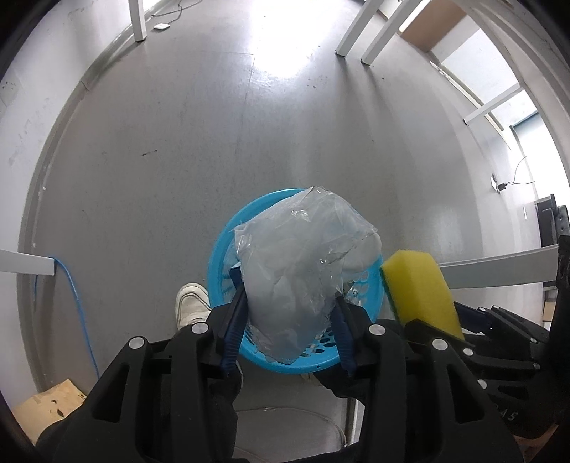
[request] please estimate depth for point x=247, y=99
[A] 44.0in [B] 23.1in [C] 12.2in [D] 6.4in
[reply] B
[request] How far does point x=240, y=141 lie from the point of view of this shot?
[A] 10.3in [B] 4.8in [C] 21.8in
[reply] C
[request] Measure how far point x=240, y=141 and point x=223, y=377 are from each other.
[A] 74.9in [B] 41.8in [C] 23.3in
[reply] C
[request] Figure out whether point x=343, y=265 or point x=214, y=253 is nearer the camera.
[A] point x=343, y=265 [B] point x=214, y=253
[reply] A
